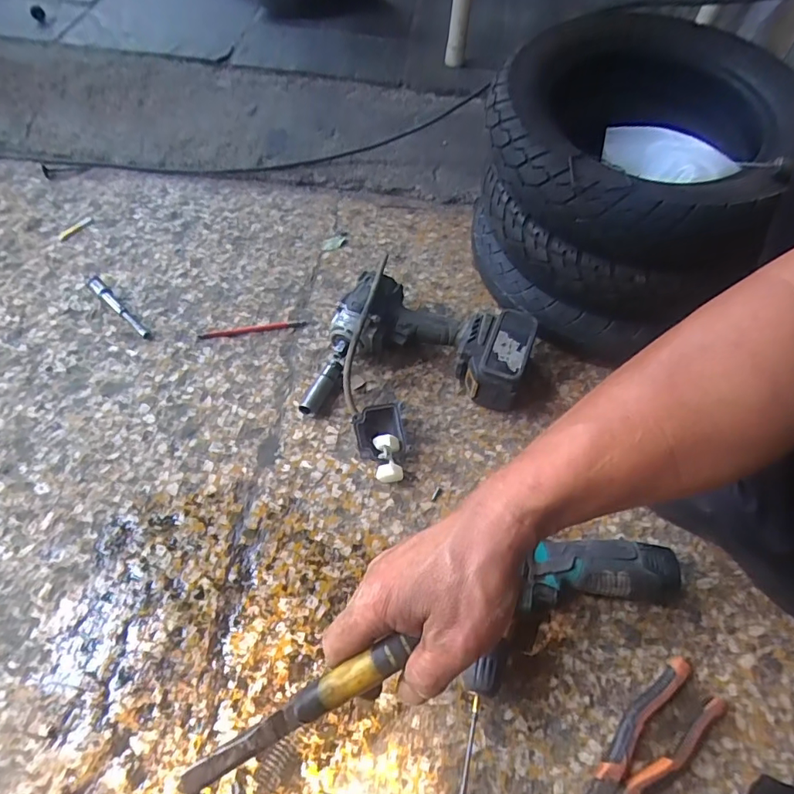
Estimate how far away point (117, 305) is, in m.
0.673
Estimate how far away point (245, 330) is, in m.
0.678
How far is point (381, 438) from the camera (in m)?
0.548
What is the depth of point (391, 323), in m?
0.580
